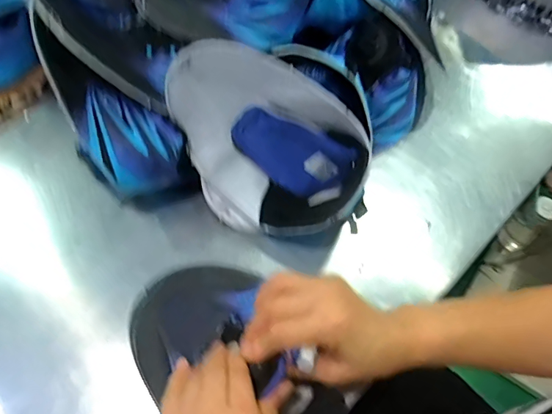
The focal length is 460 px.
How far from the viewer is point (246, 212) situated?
0.483 m

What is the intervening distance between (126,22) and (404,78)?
0.299 m

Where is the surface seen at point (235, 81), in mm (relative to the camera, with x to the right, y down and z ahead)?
(-35, -110, 402)

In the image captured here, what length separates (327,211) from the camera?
0.499 metres

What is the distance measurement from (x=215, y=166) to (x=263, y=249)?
0.327 feet

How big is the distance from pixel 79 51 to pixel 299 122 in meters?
0.193

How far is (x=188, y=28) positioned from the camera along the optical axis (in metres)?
0.494

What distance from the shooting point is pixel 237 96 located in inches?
16.29

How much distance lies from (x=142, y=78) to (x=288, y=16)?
18.8 centimetres

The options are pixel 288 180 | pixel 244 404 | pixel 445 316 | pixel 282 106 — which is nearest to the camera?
pixel 244 404

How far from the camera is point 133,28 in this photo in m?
0.463

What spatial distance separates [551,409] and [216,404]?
0.672 ft

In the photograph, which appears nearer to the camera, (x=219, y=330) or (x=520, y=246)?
(x=219, y=330)

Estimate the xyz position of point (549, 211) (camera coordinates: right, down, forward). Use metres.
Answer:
(0.673, 0.010, 1.127)

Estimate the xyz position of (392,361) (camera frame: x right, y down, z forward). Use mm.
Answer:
(90, 119, 354)

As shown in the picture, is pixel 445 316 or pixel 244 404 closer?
pixel 244 404

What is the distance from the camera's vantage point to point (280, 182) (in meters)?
0.474

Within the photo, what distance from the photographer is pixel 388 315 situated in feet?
1.234

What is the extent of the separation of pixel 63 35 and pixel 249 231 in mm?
246

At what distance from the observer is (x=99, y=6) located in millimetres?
502

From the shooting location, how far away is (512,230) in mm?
1220

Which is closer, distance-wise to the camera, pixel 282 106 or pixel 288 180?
pixel 282 106

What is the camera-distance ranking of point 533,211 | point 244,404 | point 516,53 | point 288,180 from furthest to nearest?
1. point 533,211
2. point 516,53
3. point 288,180
4. point 244,404
